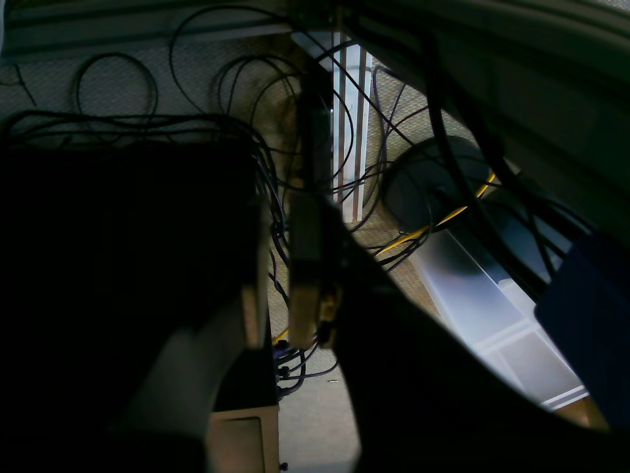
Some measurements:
Question: Is point (9, 88) at less than 370 millimetres from the camera?
[A] Yes [B] No
Answer: [B]

Question: What's the distance to point (91, 68) from the camera position?
[A] 510 millimetres [B] 850 millimetres
Answer: [A]

Question: At what distance from the camera does point (27, 144) appear?
[A] 558 millimetres [B] 269 millimetres
Answer: [A]

Question: Compare the depth of point (174, 23) and point (210, 93); which is closer to the camera?
[A] point (210, 93) [B] point (174, 23)
Answer: [B]

Question: Estimate depth: point (495, 41).
[A] 815 millimetres [B] 384 millimetres [C] 181 millimetres
Answer: [C]

Question: What's the z-distance of point (548, 177) from the camera?
[A] 162 millimetres [B] 87 millimetres
Answer: [A]

